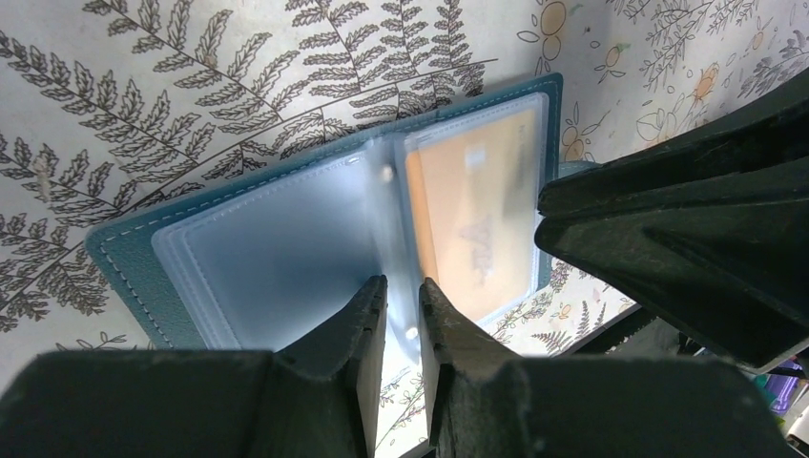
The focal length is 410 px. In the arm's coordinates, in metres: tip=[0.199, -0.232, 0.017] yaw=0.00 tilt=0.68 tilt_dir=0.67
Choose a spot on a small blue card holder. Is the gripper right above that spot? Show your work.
Small blue card holder: at (122, 242)
Spot straight below the gripper: (394, 279)
Offset right in the image: about -0.077 m
Offset up in the image: about 0.036 m
Image right, in the arm's axes = (cos(yaw), sin(yaw)) = (cos(0.00), sin(0.00)) = (1.000, 0.000)
Image up, in the arm's axes = (-sin(yaw), cos(yaw)) = (0.000, 1.000)
Move = offset right * image right + offset up * image up = -0.077 * (1.000, 0.000) + 0.036 * (0.000, 1.000) = (-0.077, 0.036) m
Target = tip + move = (0.199, -0.232) + (-0.077, 0.036) = (0.122, -0.196) m
Distance to move = sqrt((-0.077)^2 + 0.036^2) = 0.085 m
Lined up (within 0.02 m)? 0.085 >= 0.02, so no
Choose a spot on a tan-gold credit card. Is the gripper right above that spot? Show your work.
Tan-gold credit card: at (473, 176)
Spot straight below the gripper: (394, 279)
Offset right in the image: about 0.029 m
Offset up in the image: about 0.036 m
Image right, in the arm's axes = (cos(yaw), sin(yaw)) = (cos(0.00), sin(0.00)) = (1.000, 0.000)
Image up, in the arm's axes = (-sin(yaw), cos(yaw)) = (0.000, 1.000)
Move = offset right * image right + offset up * image up = 0.029 * (1.000, 0.000) + 0.036 * (0.000, 1.000) = (0.029, 0.036) m
Target = tip + move = (0.199, -0.232) + (0.029, 0.036) = (0.228, -0.196) m
Distance to move = sqrt(0.029^2 + 0.036^2) = 0.046 m
Lined up (within 0.02 m)? 0.046 >= 0.02, so no
